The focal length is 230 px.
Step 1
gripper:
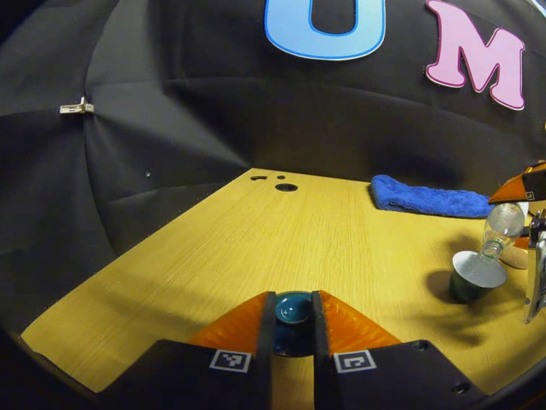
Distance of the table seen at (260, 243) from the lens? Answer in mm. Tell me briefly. 321 millimetres or so.
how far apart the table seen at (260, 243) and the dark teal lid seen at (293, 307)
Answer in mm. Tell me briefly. Around 200 millimetres, point to point.
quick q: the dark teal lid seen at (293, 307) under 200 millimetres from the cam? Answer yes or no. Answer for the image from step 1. yes
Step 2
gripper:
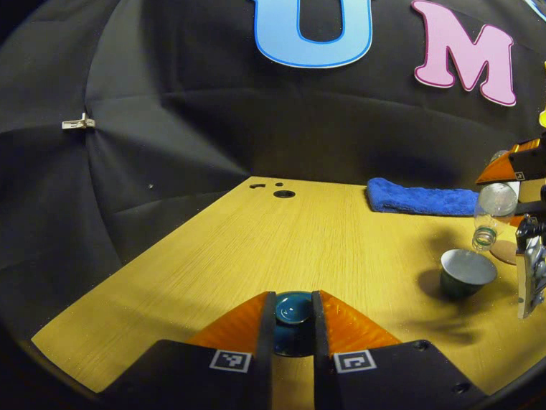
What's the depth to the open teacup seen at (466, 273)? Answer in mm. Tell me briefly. Roughly 196 millimetres from the viewpoint.
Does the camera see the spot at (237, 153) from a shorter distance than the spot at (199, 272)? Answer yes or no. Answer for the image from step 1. no
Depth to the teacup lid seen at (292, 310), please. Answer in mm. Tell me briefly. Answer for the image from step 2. It's about 122 millimetres away.
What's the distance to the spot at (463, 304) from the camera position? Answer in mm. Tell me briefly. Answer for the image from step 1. It's roughly 177 millimetres from the lens.
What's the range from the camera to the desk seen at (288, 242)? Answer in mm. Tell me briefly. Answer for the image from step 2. 359 millimetres.
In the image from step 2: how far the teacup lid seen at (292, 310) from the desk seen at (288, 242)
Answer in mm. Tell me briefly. 238 millimetres or so.
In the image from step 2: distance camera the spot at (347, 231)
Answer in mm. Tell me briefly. The camera is 390 millimetres from the spot at (347, 231).
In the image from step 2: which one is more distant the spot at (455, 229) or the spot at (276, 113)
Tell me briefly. Probably the spot at (276, 113).
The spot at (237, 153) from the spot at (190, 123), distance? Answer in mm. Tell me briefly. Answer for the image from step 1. Around 171 millimetres, point to point.
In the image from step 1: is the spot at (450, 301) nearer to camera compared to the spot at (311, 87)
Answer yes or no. yes
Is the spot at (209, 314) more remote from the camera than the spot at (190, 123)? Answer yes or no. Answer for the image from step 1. no
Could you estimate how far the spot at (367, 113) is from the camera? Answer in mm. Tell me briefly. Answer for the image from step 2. The spot at (367, 113) sits about 485 millimetres away.
